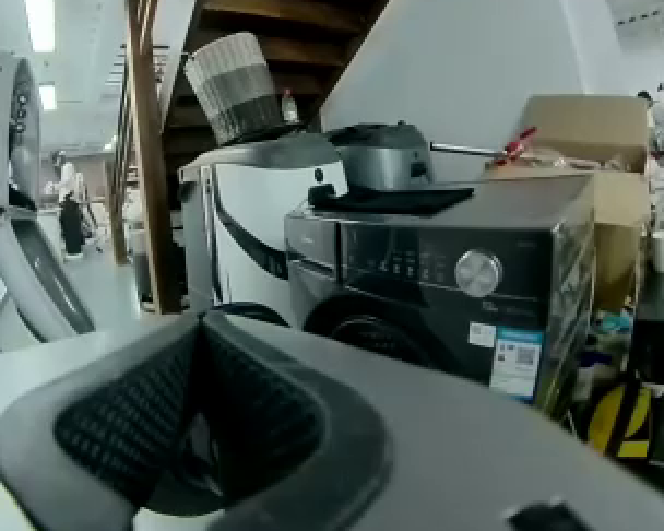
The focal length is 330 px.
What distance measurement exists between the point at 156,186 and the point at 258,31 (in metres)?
1.144

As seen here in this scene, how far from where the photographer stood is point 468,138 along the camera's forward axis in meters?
1.824

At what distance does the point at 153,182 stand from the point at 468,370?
1.850 metres

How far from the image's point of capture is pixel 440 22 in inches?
63.60

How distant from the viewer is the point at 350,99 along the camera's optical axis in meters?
2.155

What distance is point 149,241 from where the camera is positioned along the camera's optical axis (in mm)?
1831

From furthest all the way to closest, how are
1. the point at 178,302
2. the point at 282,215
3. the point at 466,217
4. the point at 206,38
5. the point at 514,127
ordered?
the point at 178,302 → the point at 514,127 → the point at 206,38 → the point at 282,215 → the point at 466,217

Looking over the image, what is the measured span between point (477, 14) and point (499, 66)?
304 millimetres

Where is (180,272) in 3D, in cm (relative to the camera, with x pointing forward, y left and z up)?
(202.0, 95.1, -8.1)

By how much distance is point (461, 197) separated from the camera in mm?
763

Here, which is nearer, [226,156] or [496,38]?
[226,156]

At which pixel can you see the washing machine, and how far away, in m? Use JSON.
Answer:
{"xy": [455, 254], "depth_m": 0.546}

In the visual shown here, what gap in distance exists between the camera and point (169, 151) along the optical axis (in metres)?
1.854

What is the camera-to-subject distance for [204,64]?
1.105 metres

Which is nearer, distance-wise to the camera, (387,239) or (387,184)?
(387,239)

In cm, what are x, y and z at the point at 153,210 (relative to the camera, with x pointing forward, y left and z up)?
(179.7, 106.0, 29.0)

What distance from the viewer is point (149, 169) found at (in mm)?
1718

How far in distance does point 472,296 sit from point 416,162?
1309 millimetres
